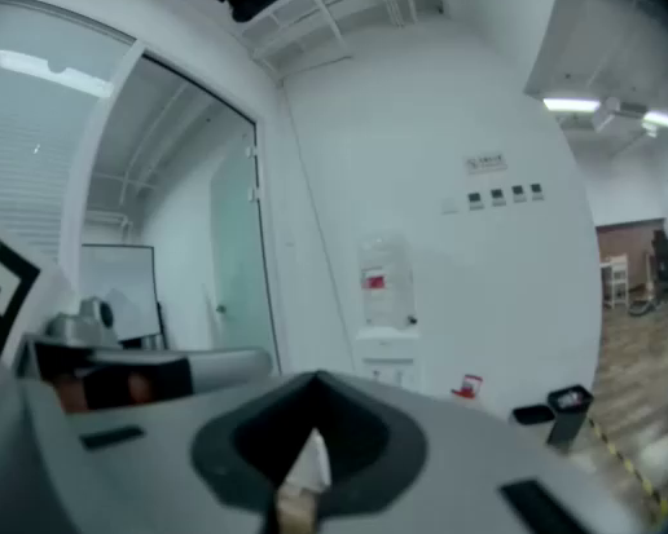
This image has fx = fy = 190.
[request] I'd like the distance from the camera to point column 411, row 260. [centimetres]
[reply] Around 93.1 cm
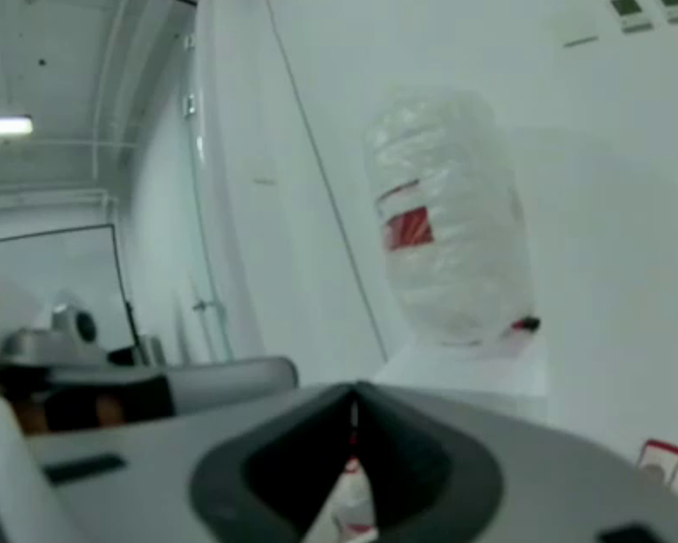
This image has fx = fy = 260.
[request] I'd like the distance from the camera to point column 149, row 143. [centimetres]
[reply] Around 217.7 cm
